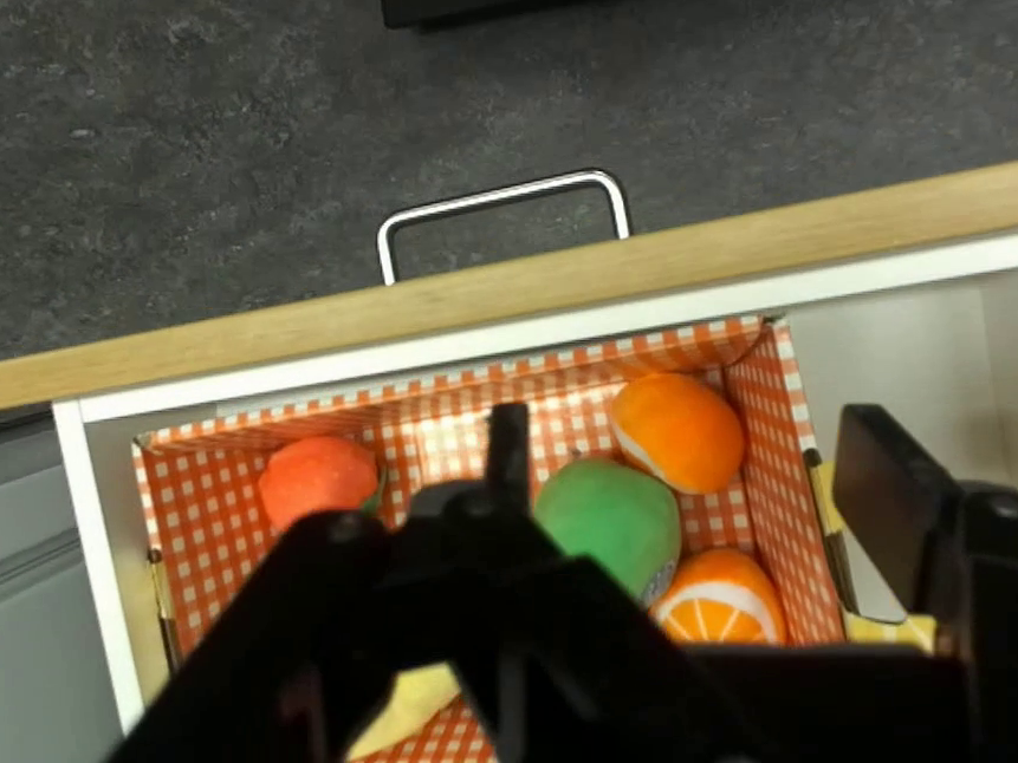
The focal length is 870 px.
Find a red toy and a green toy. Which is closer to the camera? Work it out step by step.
Red toy: pixel (319, 477), depth ≈ 38.9 cm
Green toy: pixel (607, 521), depth ≈ 33.7 cm
Comparison: 33.7 < 38.9
Closer: green toy
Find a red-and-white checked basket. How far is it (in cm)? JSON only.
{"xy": [788, 444], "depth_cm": 29.7}
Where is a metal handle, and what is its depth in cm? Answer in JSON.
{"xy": [504, 197], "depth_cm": 35.5}
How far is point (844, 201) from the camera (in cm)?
25.2
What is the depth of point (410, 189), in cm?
120.1
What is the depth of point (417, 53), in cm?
118.0
